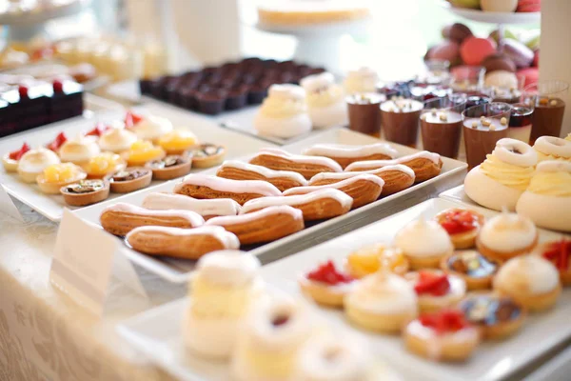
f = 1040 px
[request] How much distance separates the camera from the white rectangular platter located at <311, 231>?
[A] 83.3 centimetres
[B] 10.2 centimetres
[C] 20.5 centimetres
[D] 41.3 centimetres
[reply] A
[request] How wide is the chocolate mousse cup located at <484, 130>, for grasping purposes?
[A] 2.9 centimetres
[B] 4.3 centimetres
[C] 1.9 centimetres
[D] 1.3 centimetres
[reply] B
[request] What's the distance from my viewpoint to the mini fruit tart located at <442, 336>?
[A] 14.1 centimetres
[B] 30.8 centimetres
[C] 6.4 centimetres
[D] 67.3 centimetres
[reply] D
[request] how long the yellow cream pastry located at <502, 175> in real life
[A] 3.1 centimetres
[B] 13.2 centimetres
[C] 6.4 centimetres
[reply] C
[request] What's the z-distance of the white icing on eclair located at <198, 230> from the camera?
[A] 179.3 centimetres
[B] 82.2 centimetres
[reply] B
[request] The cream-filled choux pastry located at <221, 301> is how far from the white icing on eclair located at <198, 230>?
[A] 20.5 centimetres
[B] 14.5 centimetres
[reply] B
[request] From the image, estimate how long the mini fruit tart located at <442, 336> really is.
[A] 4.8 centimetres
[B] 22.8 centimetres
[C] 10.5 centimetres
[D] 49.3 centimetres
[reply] A
